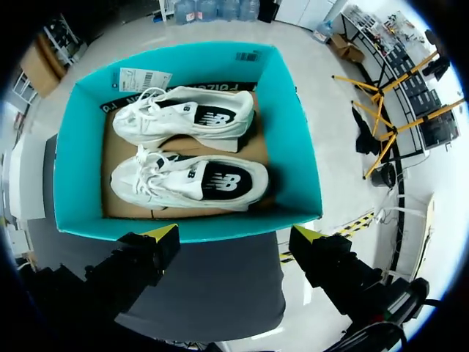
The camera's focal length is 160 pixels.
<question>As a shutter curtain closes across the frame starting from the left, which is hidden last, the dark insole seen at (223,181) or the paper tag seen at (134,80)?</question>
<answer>The dark insole.</answer>
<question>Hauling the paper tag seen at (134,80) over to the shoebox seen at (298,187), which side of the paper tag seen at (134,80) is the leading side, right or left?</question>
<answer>Right.</answer>
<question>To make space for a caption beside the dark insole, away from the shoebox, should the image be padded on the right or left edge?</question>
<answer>Left.</answer>
